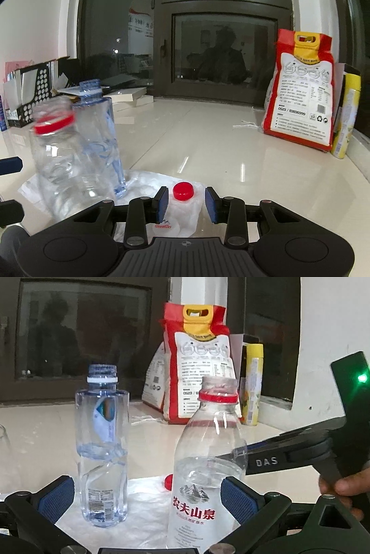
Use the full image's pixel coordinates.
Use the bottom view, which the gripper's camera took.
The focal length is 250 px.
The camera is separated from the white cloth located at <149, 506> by 12.1 inches.
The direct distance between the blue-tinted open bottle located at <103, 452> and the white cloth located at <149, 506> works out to 4.3 inches.
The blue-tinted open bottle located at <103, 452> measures 2.1 inches across.
